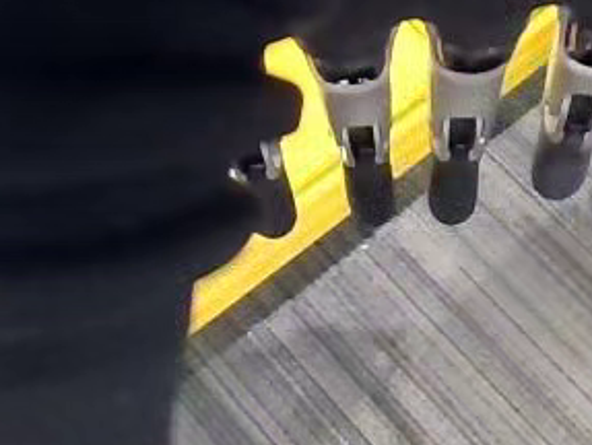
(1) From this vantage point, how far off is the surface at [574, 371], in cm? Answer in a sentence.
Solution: The surface at [574, 371] is at a depth of 58.0 cm.
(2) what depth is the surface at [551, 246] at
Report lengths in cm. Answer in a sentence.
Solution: The surface at [551, 246] sits 63.7 cm from the camera.
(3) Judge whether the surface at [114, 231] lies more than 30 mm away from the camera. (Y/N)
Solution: Y
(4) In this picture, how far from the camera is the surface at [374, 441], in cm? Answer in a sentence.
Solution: Looking through the camera, the surface at [374, 441] is about 56.7 cm away.
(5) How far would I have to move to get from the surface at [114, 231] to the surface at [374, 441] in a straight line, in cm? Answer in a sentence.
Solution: The surface at [114, 231] and the surface at [374, 441] sit about 55.3 cm from each other.
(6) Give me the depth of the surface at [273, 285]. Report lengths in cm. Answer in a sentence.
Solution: The surface at [273, 285] sits 64.2 cm from the camera.
